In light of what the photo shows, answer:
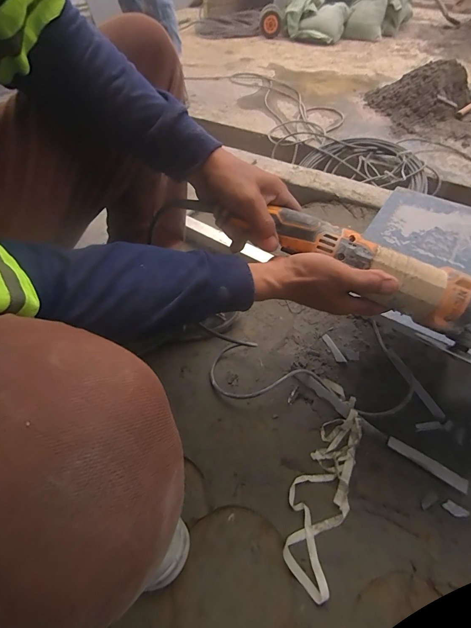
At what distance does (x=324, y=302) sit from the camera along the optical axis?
0.381m

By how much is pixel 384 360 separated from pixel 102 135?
62.2 centimetres

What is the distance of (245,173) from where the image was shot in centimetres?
35.8

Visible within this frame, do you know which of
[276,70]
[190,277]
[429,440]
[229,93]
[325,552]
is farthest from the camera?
[276,70]

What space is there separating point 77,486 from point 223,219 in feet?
1.103

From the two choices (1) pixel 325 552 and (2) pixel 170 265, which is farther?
(1) pixel 325 552

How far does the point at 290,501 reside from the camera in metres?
0.499

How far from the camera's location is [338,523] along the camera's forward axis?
485mm

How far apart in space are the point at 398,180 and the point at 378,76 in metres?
1.385

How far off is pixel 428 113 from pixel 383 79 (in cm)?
74.0

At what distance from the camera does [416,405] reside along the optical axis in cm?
60.4

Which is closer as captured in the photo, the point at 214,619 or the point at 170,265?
the point at 170,265

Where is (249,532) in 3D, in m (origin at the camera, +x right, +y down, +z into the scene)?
(0.020, 0.316, 0.476)

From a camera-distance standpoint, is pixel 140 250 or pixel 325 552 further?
pixel 325 552

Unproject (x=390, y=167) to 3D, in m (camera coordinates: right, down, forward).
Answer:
(0.601, -0.568, 1.250)

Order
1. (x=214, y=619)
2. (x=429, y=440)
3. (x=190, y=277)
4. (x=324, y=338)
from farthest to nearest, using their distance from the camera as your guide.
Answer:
(x=324, y=338)
(x=429, y=440)
(x=214, y=619)
(x=190, y=277)

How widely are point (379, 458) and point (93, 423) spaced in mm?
555

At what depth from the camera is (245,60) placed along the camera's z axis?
2257 millimetres

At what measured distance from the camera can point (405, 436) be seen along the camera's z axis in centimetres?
56.2

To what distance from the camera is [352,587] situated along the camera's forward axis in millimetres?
435

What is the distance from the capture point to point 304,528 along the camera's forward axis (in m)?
0.476

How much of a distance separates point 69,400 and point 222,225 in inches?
12.64

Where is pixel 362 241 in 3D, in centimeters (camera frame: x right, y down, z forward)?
(14.7, -8.4, 37.4)
